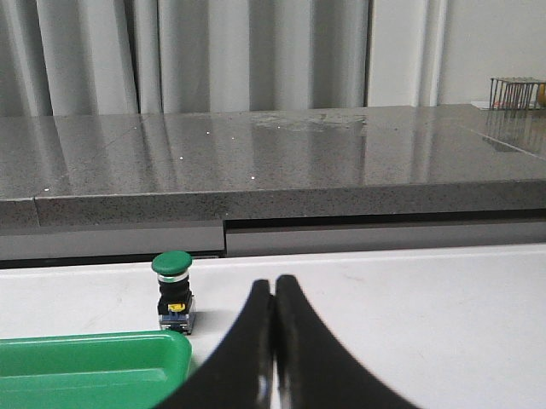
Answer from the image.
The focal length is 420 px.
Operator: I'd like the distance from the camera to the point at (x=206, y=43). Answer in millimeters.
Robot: 1094 mm
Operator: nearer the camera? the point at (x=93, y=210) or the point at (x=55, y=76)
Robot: the point at (x=93, y=210)
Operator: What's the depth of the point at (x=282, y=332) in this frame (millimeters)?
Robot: 86 mm
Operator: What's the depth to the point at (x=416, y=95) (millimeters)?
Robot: 1068 mm
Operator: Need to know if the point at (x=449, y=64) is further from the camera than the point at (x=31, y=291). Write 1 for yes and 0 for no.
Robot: 1
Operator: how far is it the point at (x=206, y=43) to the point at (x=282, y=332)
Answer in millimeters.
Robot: 1104 mm
